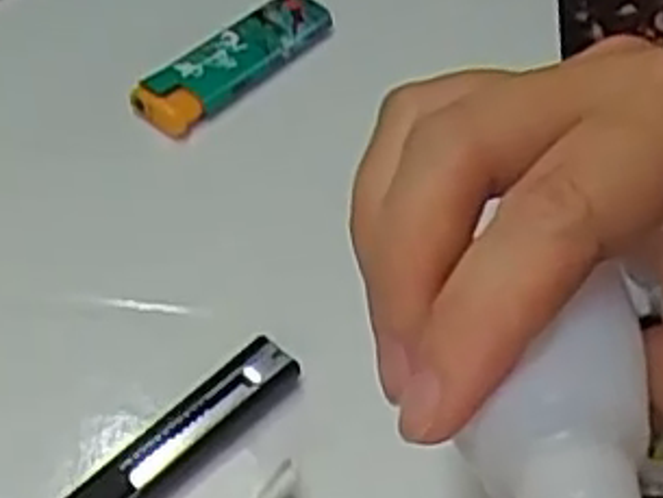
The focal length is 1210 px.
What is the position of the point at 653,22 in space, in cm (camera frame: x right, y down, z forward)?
(28.8, -20.3, 109.4)

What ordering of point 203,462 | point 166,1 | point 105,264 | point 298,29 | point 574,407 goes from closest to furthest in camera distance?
point 574,407, point 203,462, point 105,264, point 298,29, point 166,1

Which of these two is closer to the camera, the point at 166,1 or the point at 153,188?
the point at 153,188

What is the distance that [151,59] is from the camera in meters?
0.528

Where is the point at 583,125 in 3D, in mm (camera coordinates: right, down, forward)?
(41, -20, 196)

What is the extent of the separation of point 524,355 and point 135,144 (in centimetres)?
23.3

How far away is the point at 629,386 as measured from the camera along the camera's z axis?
179 millimetres

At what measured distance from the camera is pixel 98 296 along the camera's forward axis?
350mm

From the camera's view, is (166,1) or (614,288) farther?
(166,1)

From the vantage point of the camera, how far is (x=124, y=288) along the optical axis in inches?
13.98

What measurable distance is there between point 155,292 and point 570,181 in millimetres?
192

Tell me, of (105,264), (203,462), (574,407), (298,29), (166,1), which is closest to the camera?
(574,407)

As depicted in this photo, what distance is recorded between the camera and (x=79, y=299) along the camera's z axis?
0.348m

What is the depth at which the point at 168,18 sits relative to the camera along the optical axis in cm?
50.9

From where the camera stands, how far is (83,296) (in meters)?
0.349

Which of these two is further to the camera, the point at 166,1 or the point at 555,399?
the point at 166,1

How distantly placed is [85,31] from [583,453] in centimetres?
35.4

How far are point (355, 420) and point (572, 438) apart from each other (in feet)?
0.506

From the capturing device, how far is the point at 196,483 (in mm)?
304

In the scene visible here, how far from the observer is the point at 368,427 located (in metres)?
0.323

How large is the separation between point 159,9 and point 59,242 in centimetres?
17.6

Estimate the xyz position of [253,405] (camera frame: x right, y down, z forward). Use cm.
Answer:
(-2.1, 4.1, 32.0)

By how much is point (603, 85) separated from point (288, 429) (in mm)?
146
